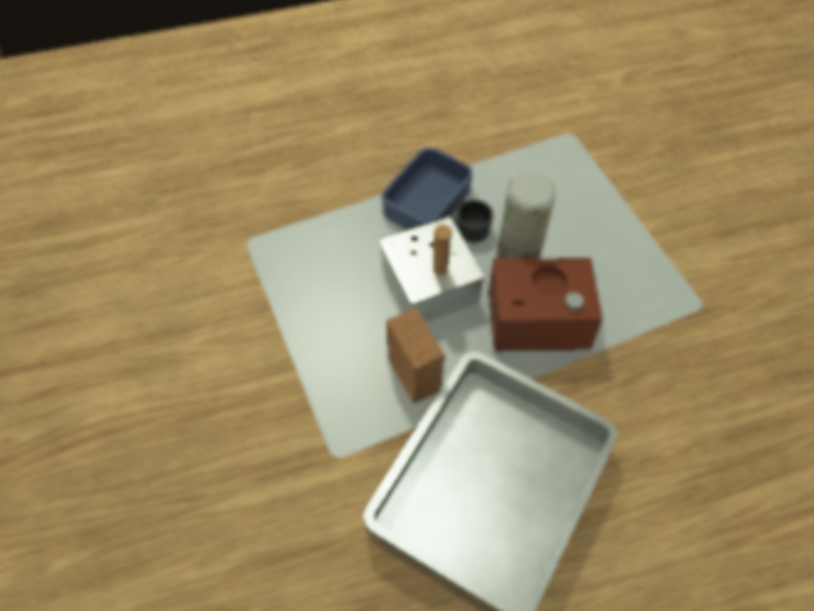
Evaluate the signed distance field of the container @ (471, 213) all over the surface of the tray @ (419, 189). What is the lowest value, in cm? 1 centimeter
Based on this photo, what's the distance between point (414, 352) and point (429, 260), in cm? 14 centimeters
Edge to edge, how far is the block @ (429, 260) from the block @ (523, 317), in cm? 1 centimeter
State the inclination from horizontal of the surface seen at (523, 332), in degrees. 89°
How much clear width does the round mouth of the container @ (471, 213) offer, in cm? 4 centimeters
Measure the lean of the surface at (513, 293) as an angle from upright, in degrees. 88°
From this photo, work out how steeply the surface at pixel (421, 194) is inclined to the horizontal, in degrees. 1°
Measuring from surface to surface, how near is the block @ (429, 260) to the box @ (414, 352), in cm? 2 centimeters
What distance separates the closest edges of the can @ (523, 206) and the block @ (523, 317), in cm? 2 centimeters
